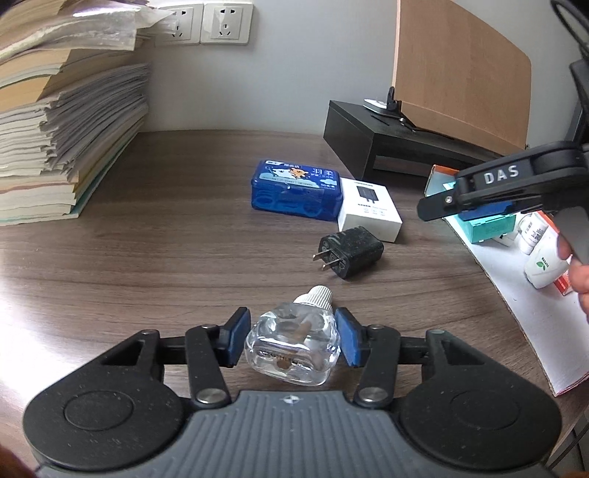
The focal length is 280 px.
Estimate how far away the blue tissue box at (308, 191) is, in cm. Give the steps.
Actual size ~ 8.8 cm
Opposite edges: (251, 182), (342, 197)
Size in the image = sqrt((342 - 251)**2 + (197 - 182)**2) = 92 px
Depth = focal length * actual size / size in the image = 280 * 8.8 / 92 = 26.8 cm
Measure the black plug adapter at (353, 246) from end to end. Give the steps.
Actual size ~ 4.9 cm
Opposite edges: (324, 263), (374, 236)
Size in the image = sqrt((374 - 324)**2 + (263 - 236)**2) = 57 px
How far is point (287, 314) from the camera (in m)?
0.13
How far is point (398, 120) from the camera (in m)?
0.40
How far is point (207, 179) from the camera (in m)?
0.31
